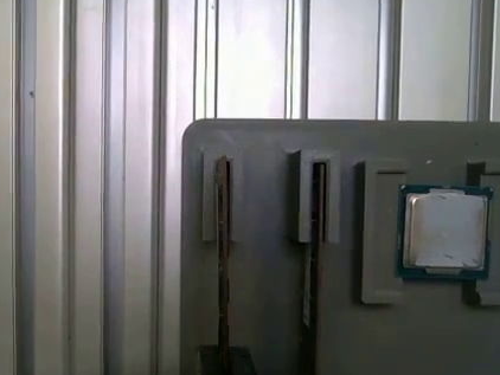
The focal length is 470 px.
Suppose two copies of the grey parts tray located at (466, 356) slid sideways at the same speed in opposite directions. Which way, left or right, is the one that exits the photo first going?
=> right
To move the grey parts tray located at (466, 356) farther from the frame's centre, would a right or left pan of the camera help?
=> left
